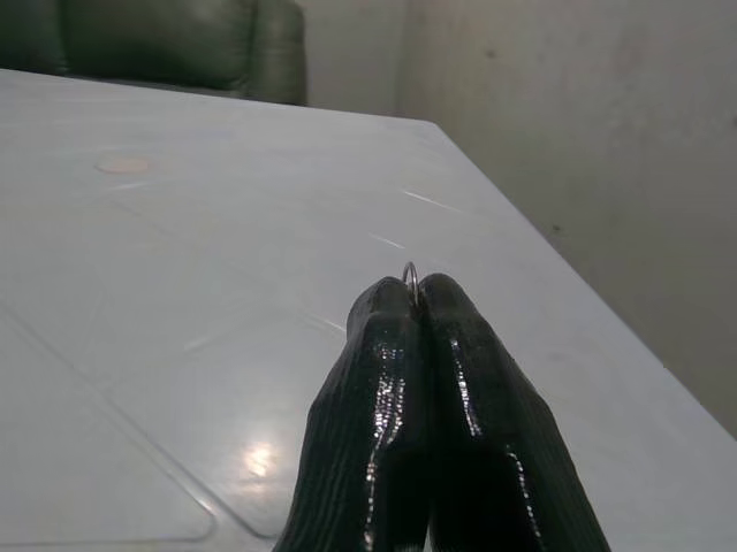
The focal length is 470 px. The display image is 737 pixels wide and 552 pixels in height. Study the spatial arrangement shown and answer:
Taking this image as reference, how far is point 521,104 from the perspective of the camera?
787 mm

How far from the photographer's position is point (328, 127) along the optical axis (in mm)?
708

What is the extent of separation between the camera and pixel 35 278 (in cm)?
25.7

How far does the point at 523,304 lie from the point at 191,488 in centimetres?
21.1

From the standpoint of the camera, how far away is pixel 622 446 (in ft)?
0.638

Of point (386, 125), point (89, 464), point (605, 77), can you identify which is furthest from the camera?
point (386, 125)

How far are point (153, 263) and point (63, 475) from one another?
0.150 meters

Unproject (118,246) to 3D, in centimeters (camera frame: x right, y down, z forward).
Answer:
(-15.8, -1.6, 29.9)

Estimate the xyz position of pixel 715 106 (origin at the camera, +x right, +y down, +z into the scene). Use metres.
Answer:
(0.318, -0.150, 0.417)

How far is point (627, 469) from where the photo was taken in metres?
0.184

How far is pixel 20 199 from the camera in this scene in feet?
1.137

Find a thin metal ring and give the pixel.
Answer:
[410,273]

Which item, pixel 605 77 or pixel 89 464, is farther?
pixel 605 77

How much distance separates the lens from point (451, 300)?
0.086 m

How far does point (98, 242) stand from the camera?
30.1 cm

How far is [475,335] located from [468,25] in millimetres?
1102

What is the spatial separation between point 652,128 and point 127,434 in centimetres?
55.1

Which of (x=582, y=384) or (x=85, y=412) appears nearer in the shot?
(x=85, y=412)
